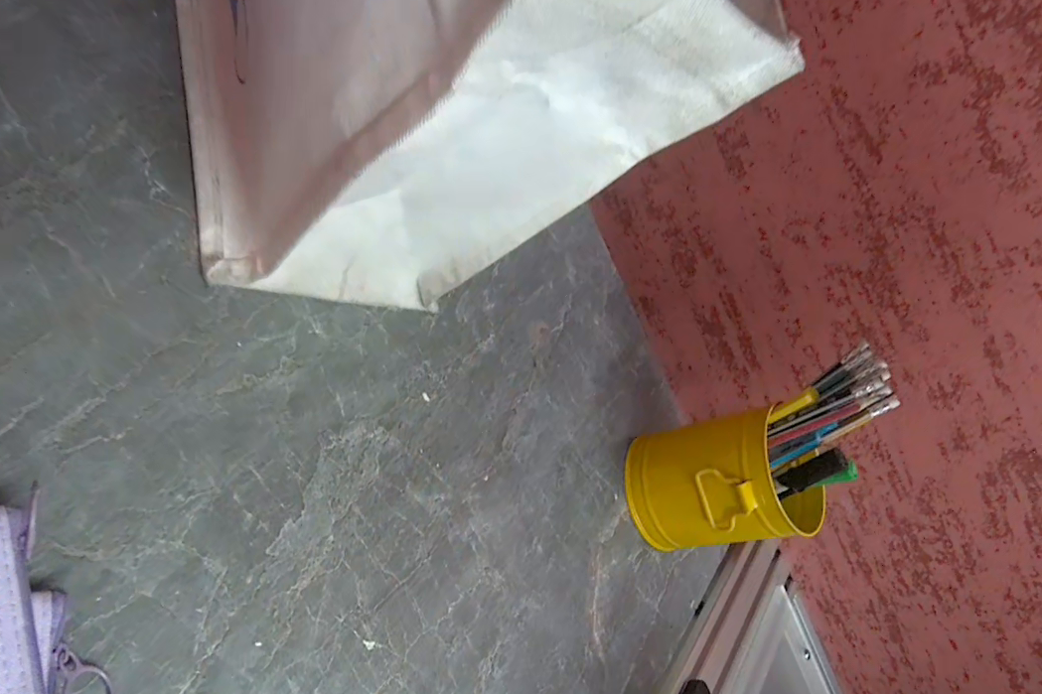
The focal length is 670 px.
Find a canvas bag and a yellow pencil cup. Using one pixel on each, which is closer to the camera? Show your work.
Canvas bag: at (448, 46), depth ≈ 22.2 cm
Yellow pencil cup: at (699, 485), depth ≈ 48.1 cm
Comparison: 22.2 < 48.1
Answer: canvas bag
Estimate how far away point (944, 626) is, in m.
0.616
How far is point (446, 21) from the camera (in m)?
0.220
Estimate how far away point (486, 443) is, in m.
0.443
